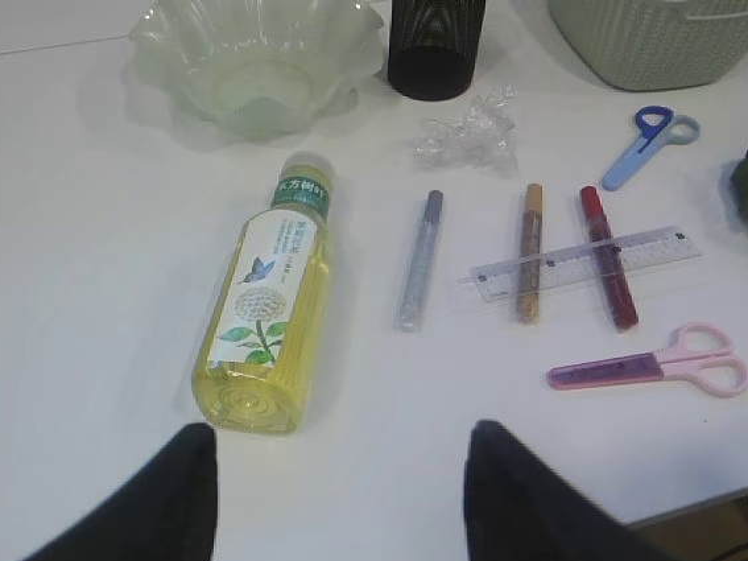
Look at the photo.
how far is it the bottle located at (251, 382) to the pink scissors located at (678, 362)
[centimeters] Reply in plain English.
Straight-line distance, the bottle located at (251, 382) to the pink scissors located at (678, 362): 26.9cm.
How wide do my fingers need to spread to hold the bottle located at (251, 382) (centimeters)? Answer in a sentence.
The real width of the bottle located at (251, 382) is roughly 6.3cm.
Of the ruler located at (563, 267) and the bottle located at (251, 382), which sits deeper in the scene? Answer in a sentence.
Ranking the ruler located at (563, 267) and the bottle located at (251, 382) by depth, the farther comes out as the ruler.
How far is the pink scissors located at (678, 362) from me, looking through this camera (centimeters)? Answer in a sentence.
The camera is separated from the pink scissors located at (678, 362) by 41.2cm.
